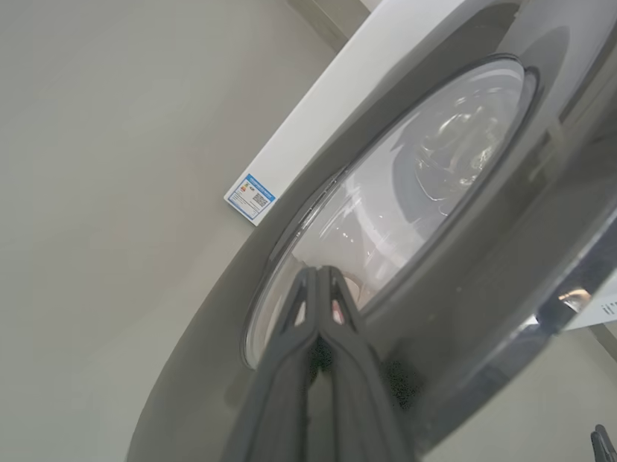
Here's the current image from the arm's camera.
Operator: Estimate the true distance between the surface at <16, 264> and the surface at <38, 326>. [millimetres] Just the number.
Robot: 98
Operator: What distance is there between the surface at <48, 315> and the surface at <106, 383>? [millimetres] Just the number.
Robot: 129
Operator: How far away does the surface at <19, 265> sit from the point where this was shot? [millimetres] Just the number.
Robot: 531
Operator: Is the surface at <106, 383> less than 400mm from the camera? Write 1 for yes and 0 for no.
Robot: 0
